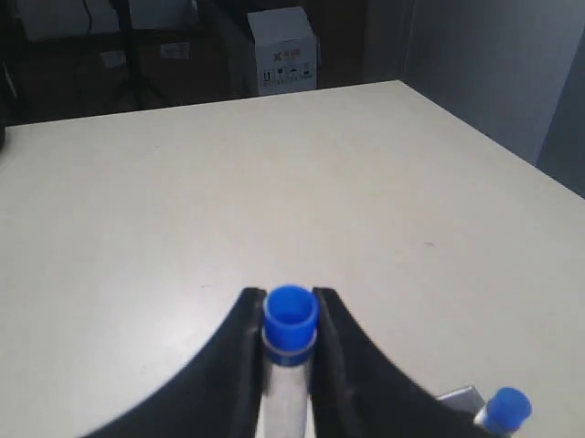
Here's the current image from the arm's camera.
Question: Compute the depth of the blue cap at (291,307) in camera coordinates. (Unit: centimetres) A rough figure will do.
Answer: Around 11 centimetres.

